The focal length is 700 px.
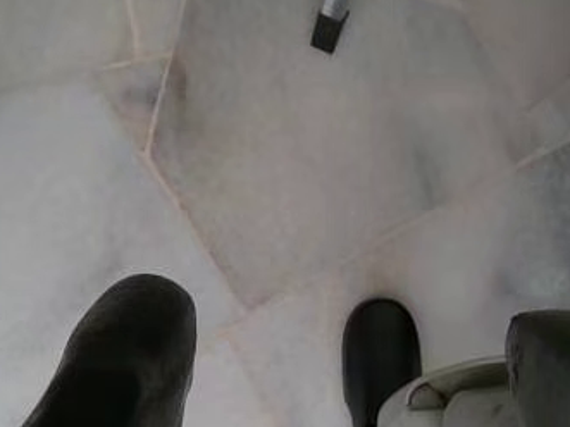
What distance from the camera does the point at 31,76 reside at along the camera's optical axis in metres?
0.653

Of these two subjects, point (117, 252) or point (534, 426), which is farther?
point (117, 252)

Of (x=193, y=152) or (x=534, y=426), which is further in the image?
(x=193, y=152)

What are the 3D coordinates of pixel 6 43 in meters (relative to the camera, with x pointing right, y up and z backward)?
(-0.252, 0.151, -0.656)

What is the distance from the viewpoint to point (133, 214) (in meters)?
0.643

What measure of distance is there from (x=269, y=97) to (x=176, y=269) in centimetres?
17.7

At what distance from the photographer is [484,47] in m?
0.640

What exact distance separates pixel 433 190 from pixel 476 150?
0.172 ft

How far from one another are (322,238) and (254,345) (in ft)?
0.381

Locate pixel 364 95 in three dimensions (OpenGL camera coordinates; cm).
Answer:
(7.2, 10.4, -64.1)

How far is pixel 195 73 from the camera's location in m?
0.648

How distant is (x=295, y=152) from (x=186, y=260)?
0.139 metres

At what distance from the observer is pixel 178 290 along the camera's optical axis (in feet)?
0.332

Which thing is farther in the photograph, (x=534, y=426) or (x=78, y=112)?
(x=78, y=112)

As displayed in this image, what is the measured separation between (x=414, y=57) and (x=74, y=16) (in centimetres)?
30.7

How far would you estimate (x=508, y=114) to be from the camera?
2.087 ft

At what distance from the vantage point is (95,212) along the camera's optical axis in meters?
0.644

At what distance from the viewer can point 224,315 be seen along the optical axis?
634 mm

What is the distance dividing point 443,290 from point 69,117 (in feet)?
1.225

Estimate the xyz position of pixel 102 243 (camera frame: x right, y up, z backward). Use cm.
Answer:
(-16.6, -2.9, -64.3)

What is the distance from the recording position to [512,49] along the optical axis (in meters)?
0.639
